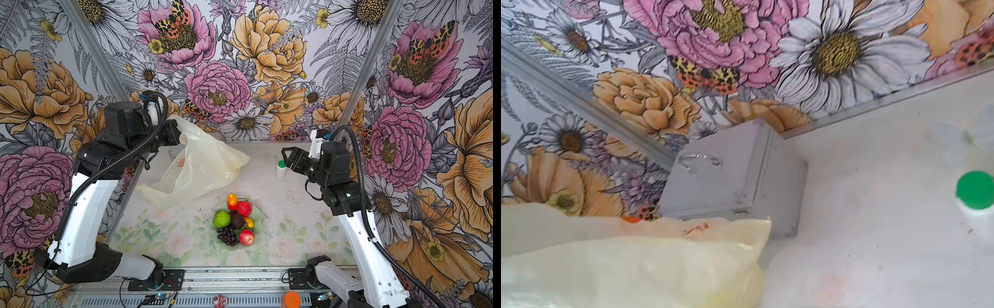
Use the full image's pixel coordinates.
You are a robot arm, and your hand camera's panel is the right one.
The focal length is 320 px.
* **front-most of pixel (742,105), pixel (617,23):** Pixel (617,23).
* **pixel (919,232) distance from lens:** 44.3 cm.
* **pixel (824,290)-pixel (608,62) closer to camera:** Pixel (824,290).
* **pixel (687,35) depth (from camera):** 64.9 cm.
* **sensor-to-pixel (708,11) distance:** 59.3 cm.
